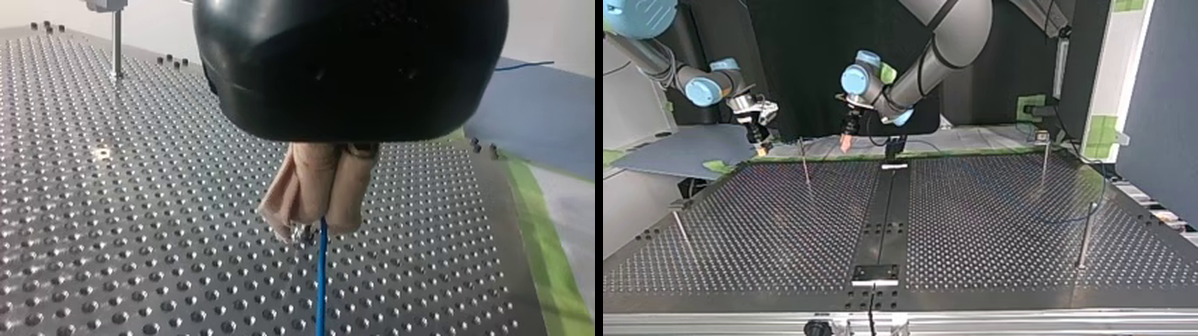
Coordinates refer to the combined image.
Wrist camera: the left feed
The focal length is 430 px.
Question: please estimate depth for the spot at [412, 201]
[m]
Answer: 0.457 m.

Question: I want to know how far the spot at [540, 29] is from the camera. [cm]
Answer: About 117.2 cm from the camera.

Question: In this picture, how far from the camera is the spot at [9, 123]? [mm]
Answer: Close to 427 mm.

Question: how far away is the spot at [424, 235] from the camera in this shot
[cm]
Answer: Roughly 40.0 cm from the viewpoint.

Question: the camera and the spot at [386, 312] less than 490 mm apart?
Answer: Yes

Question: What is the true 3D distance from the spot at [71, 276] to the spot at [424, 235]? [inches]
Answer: Somewhere around 11.5 in.

